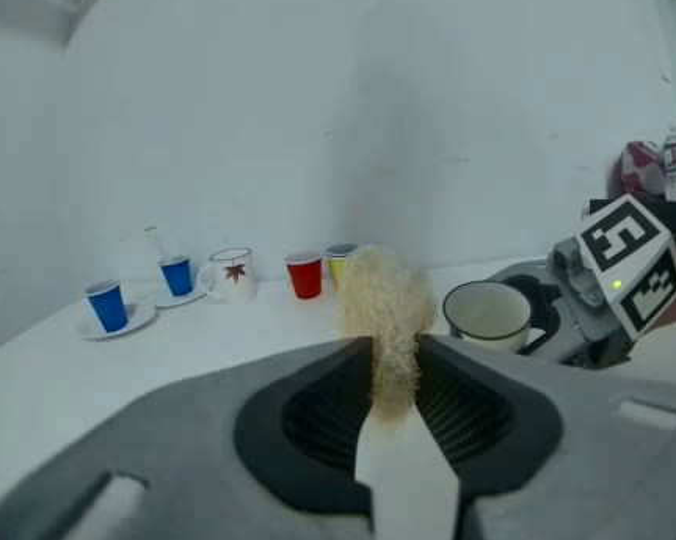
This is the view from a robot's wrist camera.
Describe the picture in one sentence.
A gripper holds a pale, bristly tool with a white handle over a white table with colored cups, saucers and mugs, while another gripper with black-and-white markers is at a mug on the right.
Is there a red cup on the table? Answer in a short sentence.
Yes, there is a red cup on the table.
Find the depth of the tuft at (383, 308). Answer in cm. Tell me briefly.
Roughly 12.1cm from the viewpoint.
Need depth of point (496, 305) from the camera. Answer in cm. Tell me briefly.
Around 18.8cm.
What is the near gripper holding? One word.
Brush
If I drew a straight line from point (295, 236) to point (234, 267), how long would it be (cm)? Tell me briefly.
roughly 15.5cm
